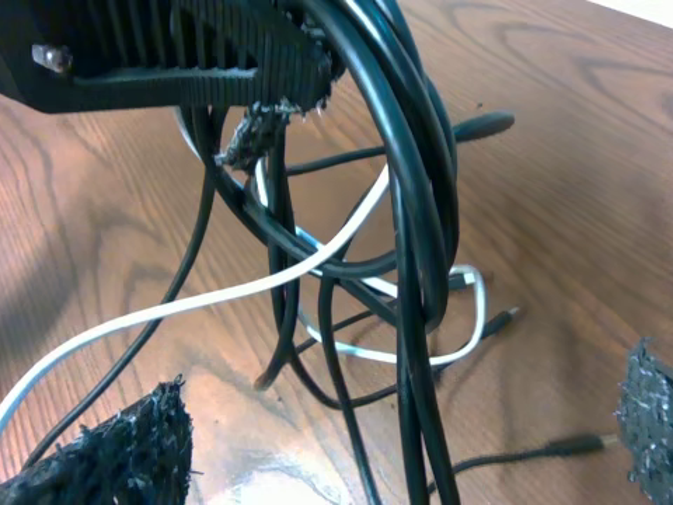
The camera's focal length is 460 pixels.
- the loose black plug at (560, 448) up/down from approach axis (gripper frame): 0.151 m down.
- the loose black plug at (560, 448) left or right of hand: Right.
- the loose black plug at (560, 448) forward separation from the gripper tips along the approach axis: 0.128 m.
